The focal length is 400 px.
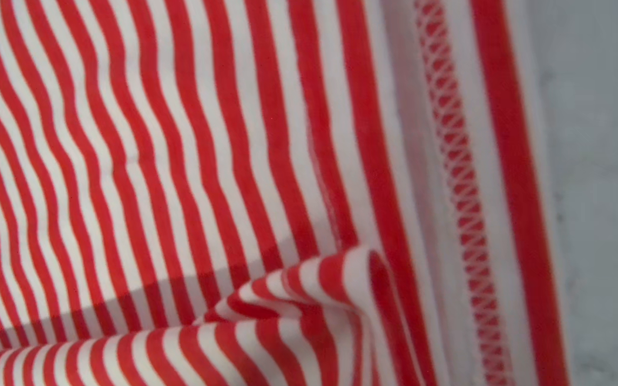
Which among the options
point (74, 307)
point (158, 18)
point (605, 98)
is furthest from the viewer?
point (74, 307)

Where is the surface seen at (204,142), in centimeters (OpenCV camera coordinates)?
(-2.6, -1.1, 9.5)

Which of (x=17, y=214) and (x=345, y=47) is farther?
(x=17, y=214)

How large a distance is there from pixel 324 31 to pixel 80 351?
0.11 meters

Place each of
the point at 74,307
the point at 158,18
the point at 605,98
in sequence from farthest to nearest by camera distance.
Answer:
1. the point at 74,307
2. the point at 158,18
3. the point at 605,98

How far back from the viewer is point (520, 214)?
0.08 meters

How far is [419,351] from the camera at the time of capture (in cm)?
8.7

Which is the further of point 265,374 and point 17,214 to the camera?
point 17,214

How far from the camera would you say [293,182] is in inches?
3.59

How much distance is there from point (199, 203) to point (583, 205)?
3.12 inches

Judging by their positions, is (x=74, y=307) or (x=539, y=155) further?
(x=74, y=307)

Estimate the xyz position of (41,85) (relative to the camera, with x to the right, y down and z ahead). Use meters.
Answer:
(-0.075, -0.028, 0.107)

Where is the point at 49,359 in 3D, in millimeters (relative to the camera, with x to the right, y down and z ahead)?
(-84, 50, 115)

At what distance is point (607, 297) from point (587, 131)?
0.03m

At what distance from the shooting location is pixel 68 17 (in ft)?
0.33

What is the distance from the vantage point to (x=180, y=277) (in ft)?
0.34

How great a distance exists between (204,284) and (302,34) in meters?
0.06

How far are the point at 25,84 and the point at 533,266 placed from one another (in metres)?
0.13

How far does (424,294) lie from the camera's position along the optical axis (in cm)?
8.6

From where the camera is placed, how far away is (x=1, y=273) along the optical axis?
0.12m

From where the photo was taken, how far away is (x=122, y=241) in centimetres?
10.6

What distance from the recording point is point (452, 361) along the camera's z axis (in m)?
0.09
